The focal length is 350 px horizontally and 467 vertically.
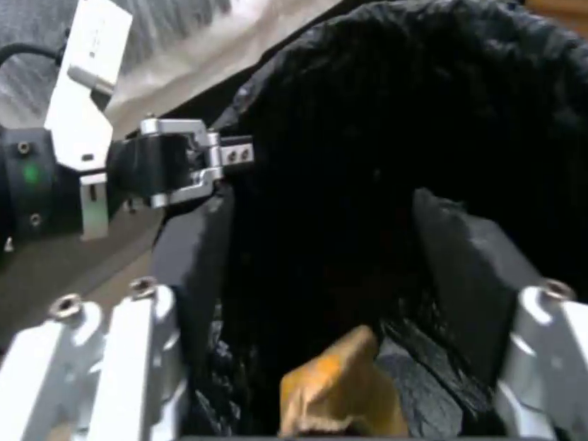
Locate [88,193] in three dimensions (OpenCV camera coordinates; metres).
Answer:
(-0.114, -0.011, 0.192)

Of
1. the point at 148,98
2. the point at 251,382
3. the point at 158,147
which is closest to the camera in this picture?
the point at 158,147

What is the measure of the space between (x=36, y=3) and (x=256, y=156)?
1.331 ft

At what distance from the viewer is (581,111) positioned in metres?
0.17

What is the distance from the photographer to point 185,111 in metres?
0.68

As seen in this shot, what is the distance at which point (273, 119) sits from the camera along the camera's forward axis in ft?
0.90

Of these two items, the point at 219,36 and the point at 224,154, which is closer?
the point at 224,154

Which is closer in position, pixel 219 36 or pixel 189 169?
pixel 189 169

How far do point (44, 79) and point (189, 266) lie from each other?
1.750 ft

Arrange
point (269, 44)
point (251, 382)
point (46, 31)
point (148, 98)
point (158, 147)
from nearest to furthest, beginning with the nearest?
point (158, 147) < point (251, 382) < point (46, 31) < point (148, 98) < point (269, 44)

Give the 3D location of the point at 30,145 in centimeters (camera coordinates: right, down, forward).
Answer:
(-13.8, -2.9, 18.0)

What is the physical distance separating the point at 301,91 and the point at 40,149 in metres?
0.17

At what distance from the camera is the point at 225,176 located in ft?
0.84

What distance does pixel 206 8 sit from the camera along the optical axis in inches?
22.64

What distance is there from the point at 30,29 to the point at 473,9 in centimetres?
53.9

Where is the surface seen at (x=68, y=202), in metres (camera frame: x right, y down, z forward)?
(-0.123, -0.007, 0.188)

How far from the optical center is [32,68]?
0.47m

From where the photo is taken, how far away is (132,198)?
202 millimetres

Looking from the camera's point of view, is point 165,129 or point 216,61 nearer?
point 165,129

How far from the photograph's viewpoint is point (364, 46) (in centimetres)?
25.0

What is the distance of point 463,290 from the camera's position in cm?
9.8

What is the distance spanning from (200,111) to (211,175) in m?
0.51
